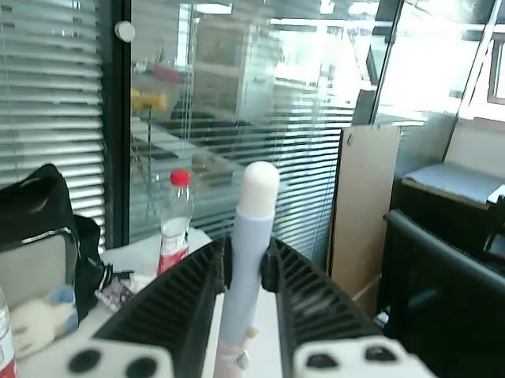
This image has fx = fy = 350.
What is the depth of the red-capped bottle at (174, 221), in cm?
58.3
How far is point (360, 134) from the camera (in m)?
1.160
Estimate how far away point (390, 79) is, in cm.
126.2
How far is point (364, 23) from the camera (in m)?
1.136
